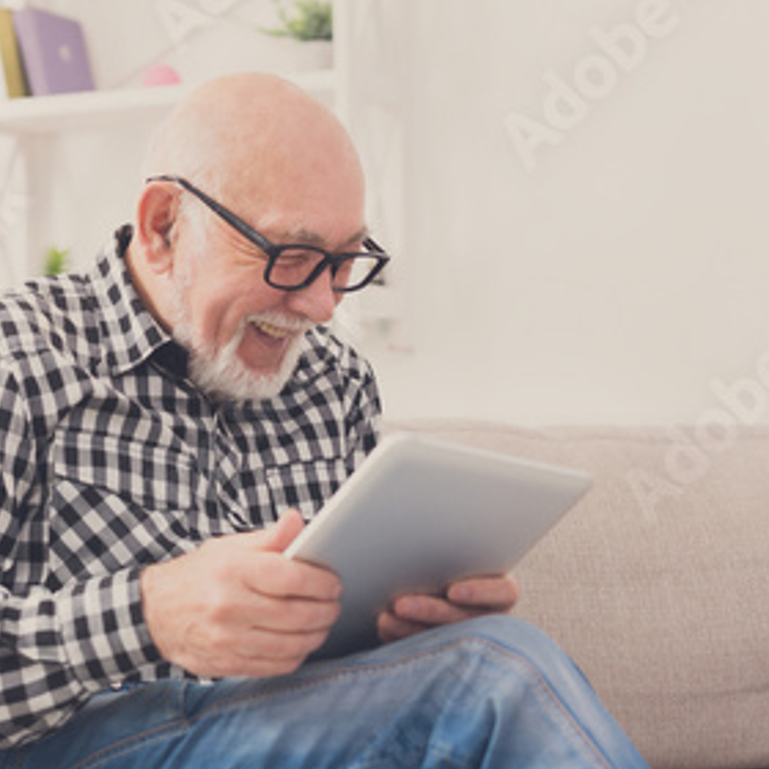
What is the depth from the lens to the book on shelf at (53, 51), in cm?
301.2
